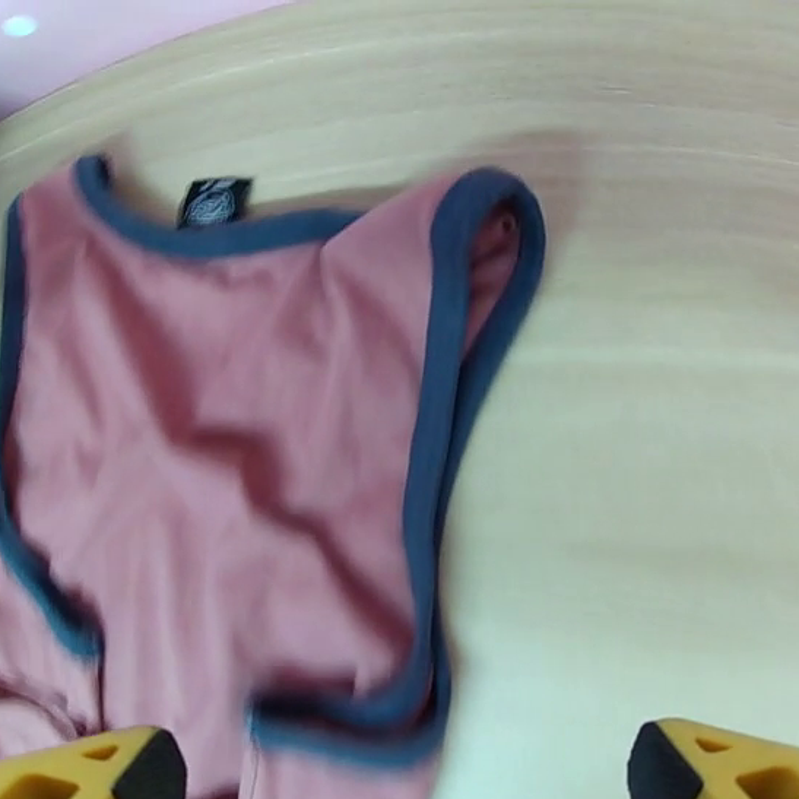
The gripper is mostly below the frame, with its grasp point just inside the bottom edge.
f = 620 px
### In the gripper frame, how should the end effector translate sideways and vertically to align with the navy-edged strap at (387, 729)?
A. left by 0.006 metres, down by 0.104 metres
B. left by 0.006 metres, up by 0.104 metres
A.

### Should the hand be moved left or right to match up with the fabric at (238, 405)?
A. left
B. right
A.

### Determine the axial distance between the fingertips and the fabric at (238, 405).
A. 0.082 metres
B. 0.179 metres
B.

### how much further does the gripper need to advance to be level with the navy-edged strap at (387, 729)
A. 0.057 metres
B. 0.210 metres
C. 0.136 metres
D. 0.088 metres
D.

